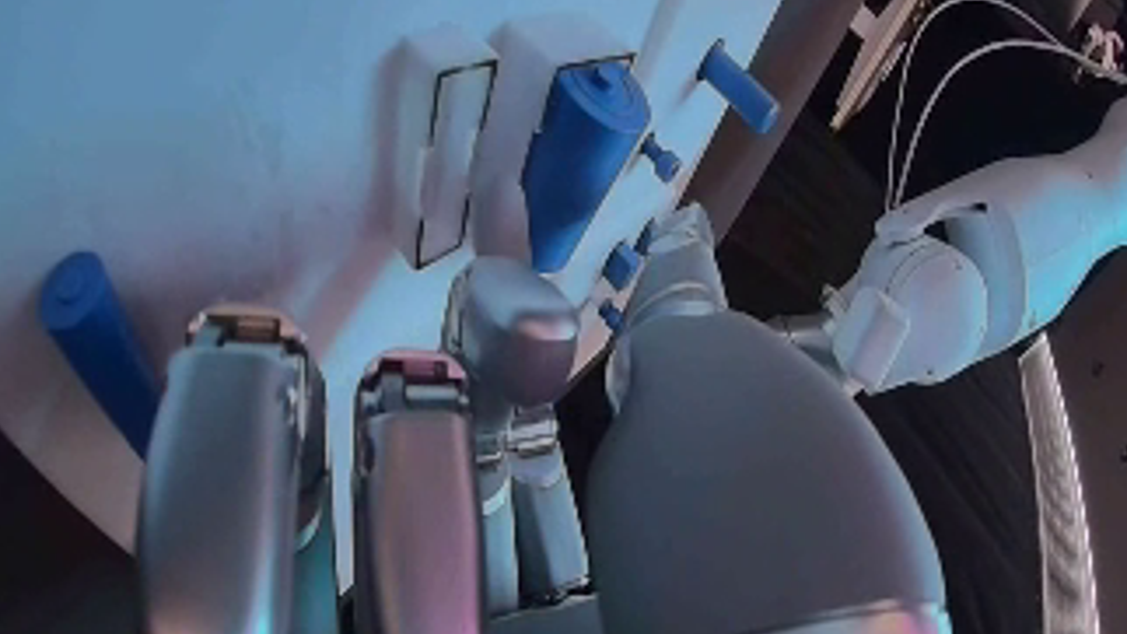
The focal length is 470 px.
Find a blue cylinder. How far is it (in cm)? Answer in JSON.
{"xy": [593, 117], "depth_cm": 12.5}
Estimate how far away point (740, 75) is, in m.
0.215
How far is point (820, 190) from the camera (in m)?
1.867
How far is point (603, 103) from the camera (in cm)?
12.9
